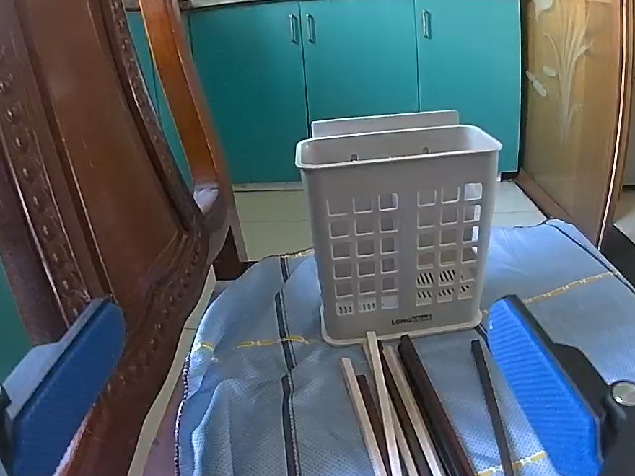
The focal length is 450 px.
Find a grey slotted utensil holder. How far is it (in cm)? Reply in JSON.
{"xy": [400, 228], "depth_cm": 30.6}
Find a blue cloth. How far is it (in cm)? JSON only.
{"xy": [252, 441], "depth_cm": 24.9}
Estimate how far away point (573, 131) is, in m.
1.205
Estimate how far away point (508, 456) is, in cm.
21.3
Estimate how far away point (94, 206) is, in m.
0.223
